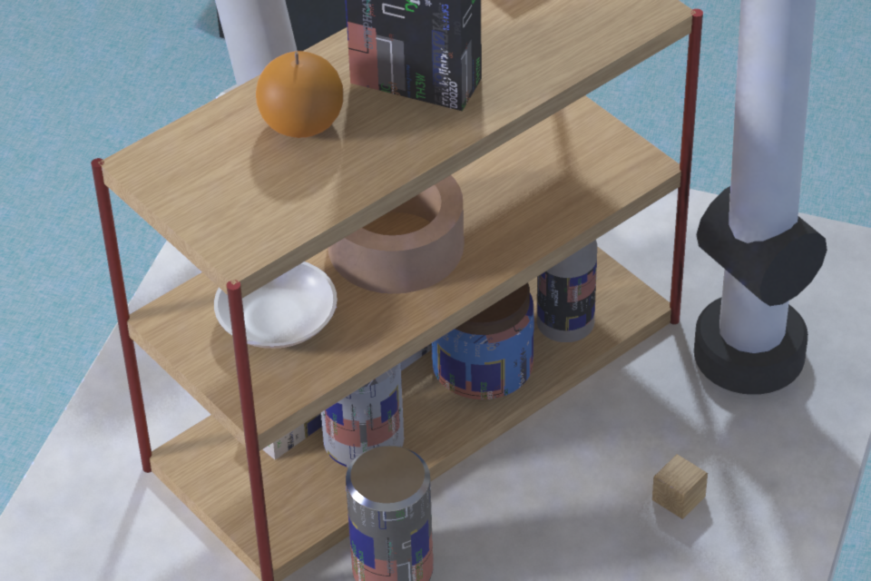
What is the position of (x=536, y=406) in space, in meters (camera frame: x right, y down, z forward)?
(0.087, 0.100, 2.052)

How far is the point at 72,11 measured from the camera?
12.128ft

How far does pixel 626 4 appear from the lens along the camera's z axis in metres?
1.89

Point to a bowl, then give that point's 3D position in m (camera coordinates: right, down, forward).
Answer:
(284, 308), at (-0.120, 0.014, 1.888)

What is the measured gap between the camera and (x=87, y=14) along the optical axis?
369.1 centimetres

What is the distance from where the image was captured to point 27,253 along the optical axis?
332.4 cm

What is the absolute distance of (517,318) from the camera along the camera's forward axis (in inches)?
78.24

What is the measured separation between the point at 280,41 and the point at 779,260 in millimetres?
500

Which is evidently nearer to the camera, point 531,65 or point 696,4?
point 531,65

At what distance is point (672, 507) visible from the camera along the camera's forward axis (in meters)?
1.97

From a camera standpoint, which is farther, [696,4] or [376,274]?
[696,4]

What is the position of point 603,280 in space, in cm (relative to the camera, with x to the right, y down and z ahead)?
(15.1, -0.9, 214.1)

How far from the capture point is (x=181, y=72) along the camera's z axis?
3.59 meters

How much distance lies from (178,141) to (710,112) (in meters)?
1.82

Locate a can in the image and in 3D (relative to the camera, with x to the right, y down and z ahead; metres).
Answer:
(390, 516), at (-0.035, 0.174, 1.838)

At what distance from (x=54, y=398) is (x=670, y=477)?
4.468 feet

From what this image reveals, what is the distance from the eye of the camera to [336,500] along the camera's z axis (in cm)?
197.0

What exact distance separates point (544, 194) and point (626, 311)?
0.18 metres

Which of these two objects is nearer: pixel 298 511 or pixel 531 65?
pixel 531 65
